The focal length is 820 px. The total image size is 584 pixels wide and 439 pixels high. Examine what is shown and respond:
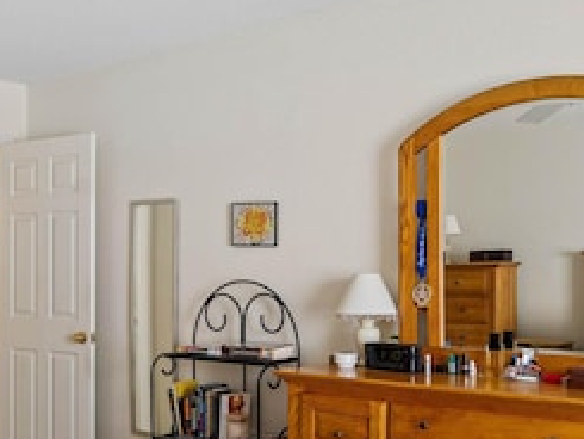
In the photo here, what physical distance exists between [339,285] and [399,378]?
2.41 ft

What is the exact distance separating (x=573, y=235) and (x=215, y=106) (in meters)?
1.83

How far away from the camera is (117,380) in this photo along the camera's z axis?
172 inches

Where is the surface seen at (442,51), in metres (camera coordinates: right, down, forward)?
(0.57, -0.64, 3.34)

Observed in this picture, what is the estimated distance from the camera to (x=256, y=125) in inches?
153

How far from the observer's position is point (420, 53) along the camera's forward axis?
3400mm

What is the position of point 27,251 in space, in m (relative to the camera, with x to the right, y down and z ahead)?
(-1.55, 0.19, 4.64)

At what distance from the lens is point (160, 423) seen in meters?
4.17

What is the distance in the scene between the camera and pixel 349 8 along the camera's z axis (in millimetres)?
3612

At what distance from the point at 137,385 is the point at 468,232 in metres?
2.03

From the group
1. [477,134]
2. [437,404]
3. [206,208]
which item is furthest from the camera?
[206,208]

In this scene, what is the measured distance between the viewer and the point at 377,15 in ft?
11.6

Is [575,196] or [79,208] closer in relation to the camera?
[575,196]

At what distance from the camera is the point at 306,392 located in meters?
3.04

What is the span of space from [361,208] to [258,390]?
976mm

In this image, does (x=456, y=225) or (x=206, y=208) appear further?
(x=206, y=208)

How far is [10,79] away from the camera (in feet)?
15.9

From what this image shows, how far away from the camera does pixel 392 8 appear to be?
137 inches

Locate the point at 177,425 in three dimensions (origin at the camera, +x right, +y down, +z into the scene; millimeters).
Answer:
(-546, 983, 3786)

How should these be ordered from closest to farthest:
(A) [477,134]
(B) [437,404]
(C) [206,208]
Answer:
(B) [437,404]
(A) [477,134]
(C) [206,208]

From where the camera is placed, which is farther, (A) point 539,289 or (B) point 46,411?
(B) point 46,411

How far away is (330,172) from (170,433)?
5.07ft

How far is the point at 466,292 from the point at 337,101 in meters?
1.01
